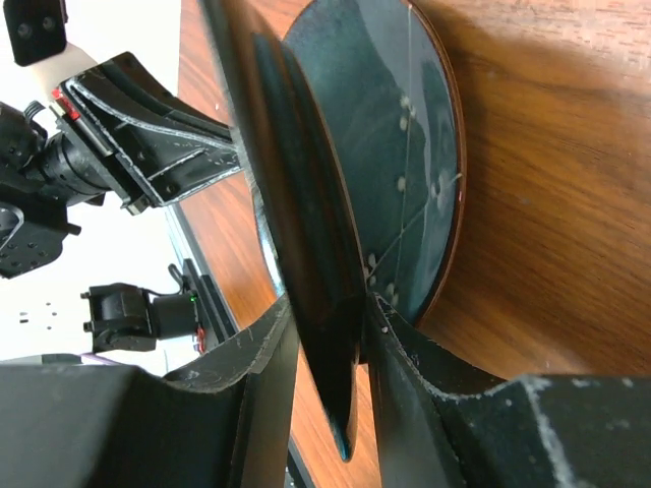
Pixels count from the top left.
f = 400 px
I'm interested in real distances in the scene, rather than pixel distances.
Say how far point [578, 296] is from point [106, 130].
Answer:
28.6 cm
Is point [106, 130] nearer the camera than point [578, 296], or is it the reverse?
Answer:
point [578, 296]
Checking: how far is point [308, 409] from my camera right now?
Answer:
33.9 cm
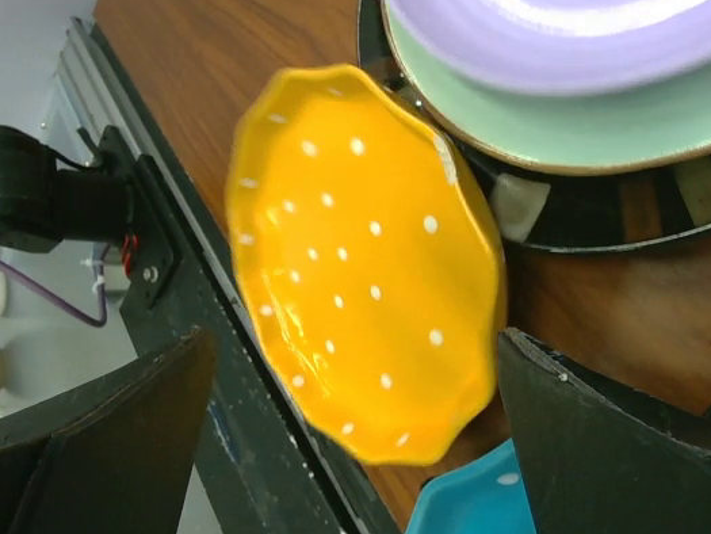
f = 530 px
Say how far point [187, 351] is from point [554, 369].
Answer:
8.1 cm
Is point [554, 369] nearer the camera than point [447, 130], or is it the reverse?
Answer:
point [554, 369]
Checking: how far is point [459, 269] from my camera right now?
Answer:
21.6 cm
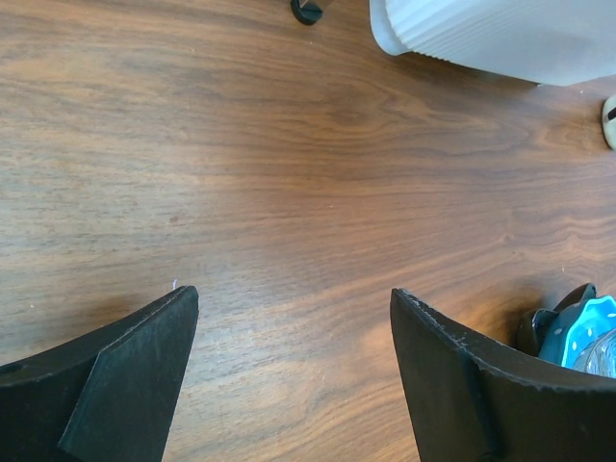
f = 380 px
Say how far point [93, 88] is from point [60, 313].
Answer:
11.4 cm
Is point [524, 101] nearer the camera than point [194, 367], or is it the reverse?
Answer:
point [194, 367]
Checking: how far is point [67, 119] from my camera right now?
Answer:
18.4 cm
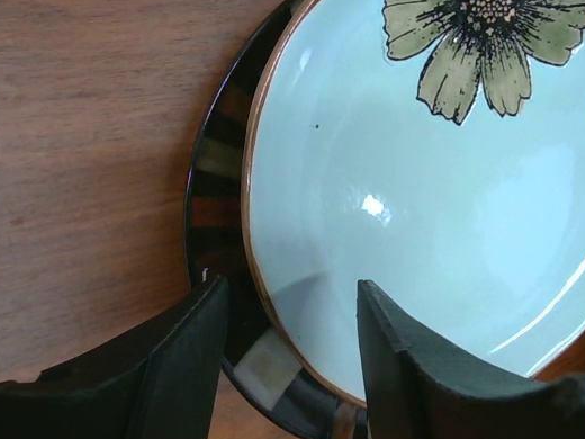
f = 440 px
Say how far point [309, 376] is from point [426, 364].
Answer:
12.0 cm
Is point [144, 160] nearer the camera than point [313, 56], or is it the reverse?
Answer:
point [313, 56]
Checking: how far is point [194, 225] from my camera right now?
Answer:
15.6 cm
